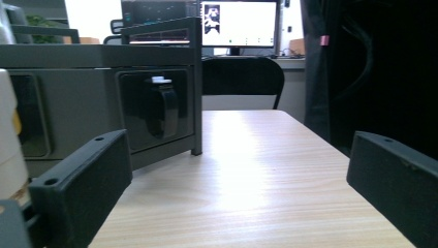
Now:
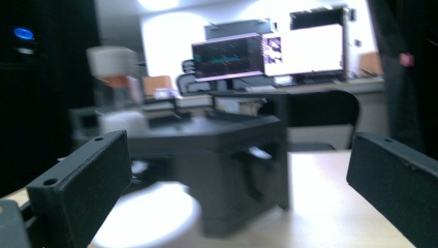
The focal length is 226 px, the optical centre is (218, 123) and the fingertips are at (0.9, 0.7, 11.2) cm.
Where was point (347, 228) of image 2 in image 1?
[260, 167]
